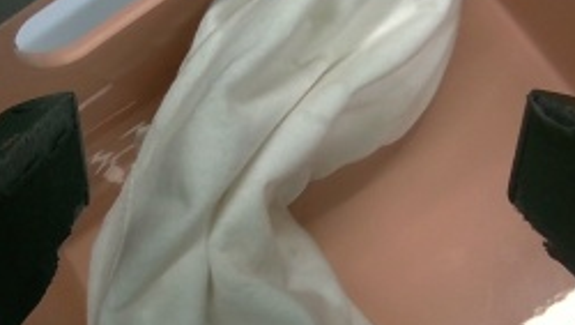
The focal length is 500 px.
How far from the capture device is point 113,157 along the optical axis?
0.177 meters

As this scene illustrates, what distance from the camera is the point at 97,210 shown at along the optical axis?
0.580ft

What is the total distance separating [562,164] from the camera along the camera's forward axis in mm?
84

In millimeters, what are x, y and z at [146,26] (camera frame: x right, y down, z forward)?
(-40, -38, 136)

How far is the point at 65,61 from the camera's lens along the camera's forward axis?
12.8cm

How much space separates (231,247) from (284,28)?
2.00 inches

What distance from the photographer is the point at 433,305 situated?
0.532 ft

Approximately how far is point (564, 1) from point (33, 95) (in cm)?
15.3

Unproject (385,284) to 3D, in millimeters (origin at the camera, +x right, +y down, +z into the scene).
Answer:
(31, 39, 164)

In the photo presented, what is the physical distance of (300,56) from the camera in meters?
0.121

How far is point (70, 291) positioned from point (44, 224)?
106 mm

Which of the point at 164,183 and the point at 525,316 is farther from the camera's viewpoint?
the point at 525,316

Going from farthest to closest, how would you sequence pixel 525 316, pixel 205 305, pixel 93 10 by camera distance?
pixel 93 10, pixel 525 316, pixel 205 305

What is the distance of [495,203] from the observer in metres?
0.165

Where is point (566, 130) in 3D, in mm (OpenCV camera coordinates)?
(45, -5, 82)

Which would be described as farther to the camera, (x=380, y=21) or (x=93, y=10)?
(x=93, y=10)

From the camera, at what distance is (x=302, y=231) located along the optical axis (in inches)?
5.94

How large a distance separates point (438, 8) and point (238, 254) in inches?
3.13

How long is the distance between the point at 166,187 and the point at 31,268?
0.129 ft

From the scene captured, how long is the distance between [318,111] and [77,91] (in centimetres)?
7.3

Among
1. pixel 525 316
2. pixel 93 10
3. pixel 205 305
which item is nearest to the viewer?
pixel 205 305

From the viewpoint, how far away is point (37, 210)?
0.075 m
